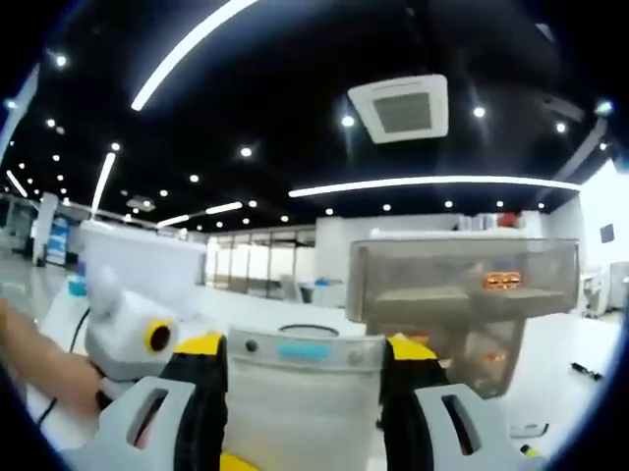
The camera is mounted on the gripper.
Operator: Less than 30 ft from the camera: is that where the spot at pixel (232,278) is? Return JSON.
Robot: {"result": true}
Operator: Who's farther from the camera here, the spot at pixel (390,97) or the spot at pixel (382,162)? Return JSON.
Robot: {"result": "spot at pixel (382,162)"}
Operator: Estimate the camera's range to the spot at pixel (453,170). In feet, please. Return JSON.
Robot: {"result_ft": 9.2}
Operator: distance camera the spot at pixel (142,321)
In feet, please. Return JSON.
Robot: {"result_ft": 0.3}
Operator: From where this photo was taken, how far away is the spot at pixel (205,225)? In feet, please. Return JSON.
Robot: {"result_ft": 19.9}
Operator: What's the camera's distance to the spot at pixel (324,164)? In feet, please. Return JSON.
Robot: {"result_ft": 10.4}
